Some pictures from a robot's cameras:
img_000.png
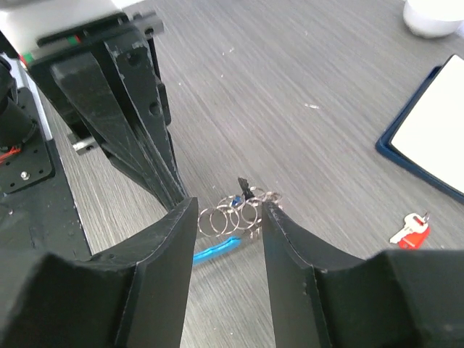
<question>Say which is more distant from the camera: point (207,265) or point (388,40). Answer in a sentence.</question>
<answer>That's point (388,40).</answer>
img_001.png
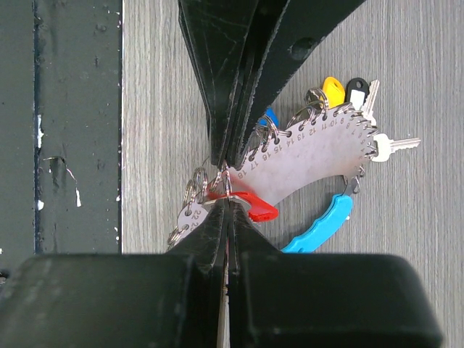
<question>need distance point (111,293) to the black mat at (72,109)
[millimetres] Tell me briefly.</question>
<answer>approx 223 millimeters</answer>
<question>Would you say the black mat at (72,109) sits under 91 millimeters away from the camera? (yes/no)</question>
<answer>No</answer>
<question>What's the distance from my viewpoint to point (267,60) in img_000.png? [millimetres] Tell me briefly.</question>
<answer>Roughly 494 millimeters.</answer>
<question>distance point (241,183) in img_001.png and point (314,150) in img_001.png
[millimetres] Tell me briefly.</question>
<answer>Around 59 millimeters.</answer>
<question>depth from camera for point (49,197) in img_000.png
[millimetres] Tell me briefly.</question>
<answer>Maybe 386 millimeters.</answer>
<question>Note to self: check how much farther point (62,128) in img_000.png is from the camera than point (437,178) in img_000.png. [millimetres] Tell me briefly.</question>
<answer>Something like 86 millimeters.</answer>
